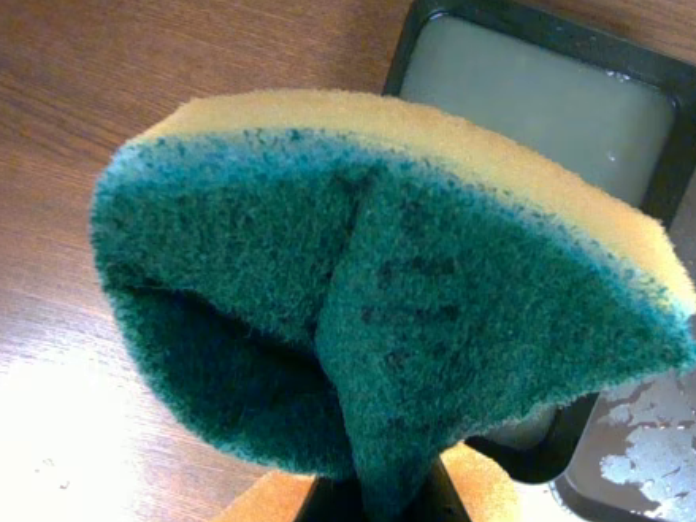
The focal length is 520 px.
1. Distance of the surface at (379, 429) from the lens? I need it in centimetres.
6.9 centimetres.
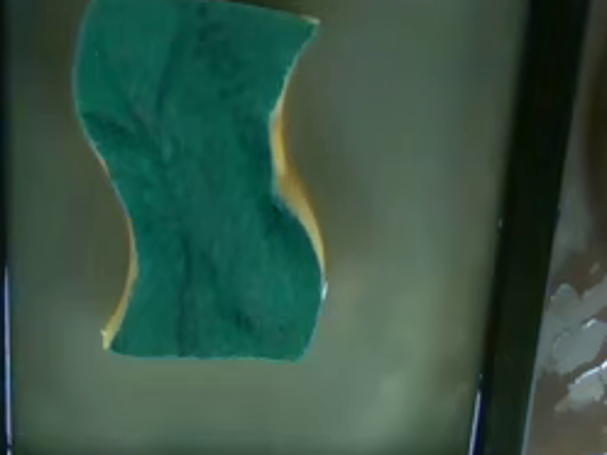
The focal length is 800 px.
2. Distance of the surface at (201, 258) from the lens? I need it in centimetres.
25.8 centimetres.
